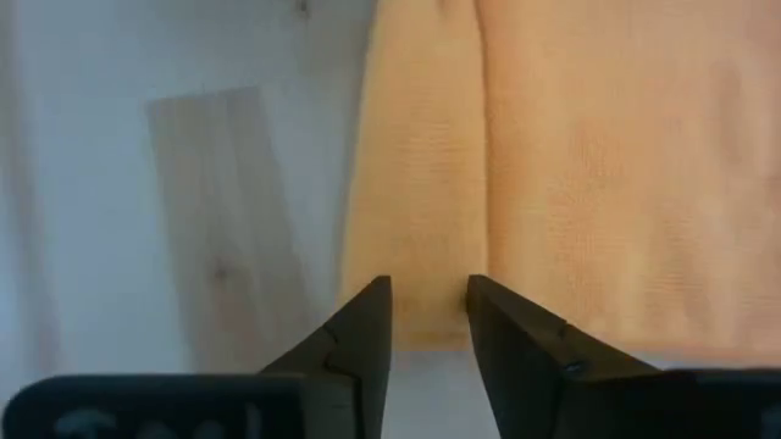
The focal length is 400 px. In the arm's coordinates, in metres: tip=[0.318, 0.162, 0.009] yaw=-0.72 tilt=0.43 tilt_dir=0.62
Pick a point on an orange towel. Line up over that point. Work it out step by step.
Orange towel: at (614, 93)
Going straight down, the gripper lands at: (420, 285)
Gap right in the image ~ 0.069 m
Gap up in the image ~ 0.065 m
Image right, in the arm's axes = (cos(yaw), sin(yaw)) = (cos(-0.72), sin(-0.72)) = (0.752, -0.659)
Image up, in the arm's axes = (-sin(yaw), cos(yaw)) = (0.659, 0.752)
Move = gap right * image right + gap up * image up = 0.069 * (0.752, -0.659) + 0.065 * (0.659, 0.752) = (0.095, 0.003) m
Goal = tip + move = (0.318, 0.162) + (0.095, 0.003) = (0.413, 0.165) m
Length of the move = sqrt(0.095**2 + 0.003**2) = 0.095 m
Lined up already (within 0.02 m)? 0.095 >= 0.02, so no
